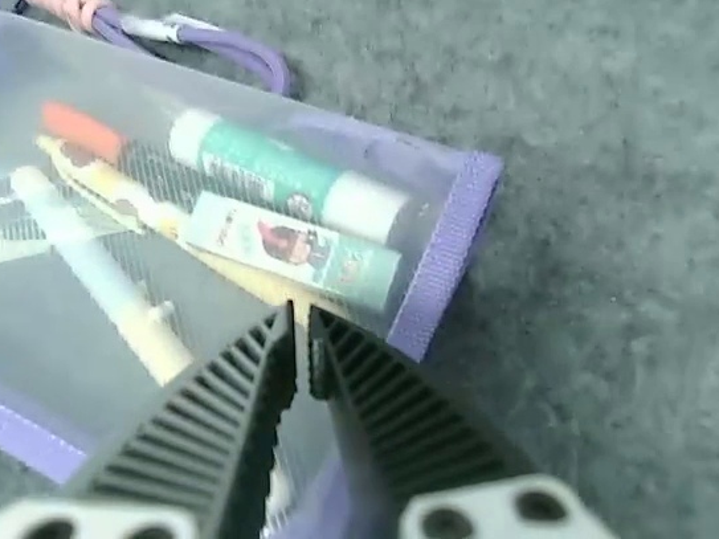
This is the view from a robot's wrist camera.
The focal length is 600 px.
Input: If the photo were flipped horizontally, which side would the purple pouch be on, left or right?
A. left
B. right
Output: B
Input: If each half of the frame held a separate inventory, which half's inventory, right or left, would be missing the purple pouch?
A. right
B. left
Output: A
